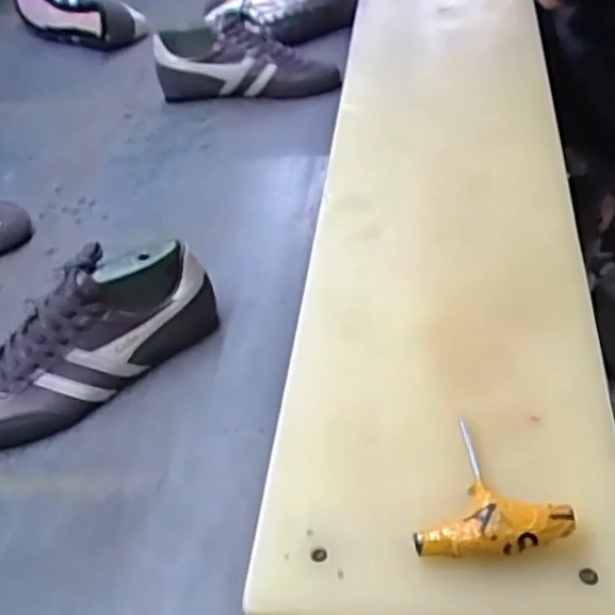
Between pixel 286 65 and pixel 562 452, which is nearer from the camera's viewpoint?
pixel 562 452

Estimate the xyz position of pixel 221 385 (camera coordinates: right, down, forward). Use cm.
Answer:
(-8.2, 7.5, 68.0)

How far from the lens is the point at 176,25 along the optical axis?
1.643 meters

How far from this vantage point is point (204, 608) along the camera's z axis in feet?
1.709

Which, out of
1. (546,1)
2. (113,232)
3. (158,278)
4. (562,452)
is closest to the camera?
(562,452)

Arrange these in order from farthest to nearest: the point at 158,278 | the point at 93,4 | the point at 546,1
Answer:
the point at 93,4
the point at 546,1
the point at 158,278

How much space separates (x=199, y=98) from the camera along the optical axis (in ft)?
3.588

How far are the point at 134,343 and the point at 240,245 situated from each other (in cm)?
18.6

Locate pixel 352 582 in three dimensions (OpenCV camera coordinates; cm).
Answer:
(3.0, 18.5, 46.4)

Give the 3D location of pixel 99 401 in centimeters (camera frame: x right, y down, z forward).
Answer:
(-19.9, 9.1, 69.0)

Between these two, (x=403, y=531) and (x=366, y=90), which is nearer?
(x=403, y=531)

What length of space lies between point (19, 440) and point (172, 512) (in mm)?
182

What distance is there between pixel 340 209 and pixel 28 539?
44.4 cm

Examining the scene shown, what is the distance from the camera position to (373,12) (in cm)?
111.8

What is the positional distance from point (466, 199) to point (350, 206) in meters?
0.138

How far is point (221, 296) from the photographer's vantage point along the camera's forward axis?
0.776 metres

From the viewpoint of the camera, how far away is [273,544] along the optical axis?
1.613 feet

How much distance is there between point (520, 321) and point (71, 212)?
57.5cm

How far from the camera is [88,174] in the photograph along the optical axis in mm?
954

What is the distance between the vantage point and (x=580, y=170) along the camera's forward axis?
111.8 centimetres

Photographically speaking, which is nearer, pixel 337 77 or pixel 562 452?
pixel 562 452

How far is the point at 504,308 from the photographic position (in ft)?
2.253

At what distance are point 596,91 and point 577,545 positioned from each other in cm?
78.6
